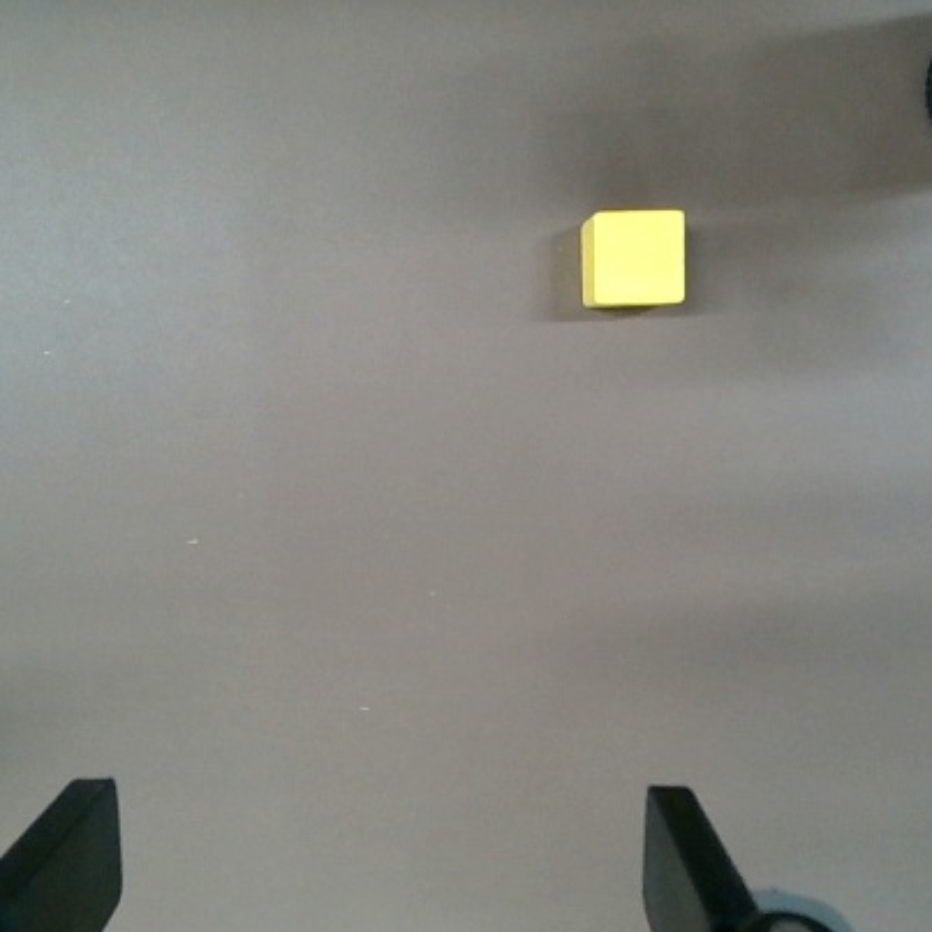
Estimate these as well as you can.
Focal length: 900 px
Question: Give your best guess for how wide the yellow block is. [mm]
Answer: Measured across, the yellow block comes to 54 mm.

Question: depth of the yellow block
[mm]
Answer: The depth of the yellow block is 483 mm.

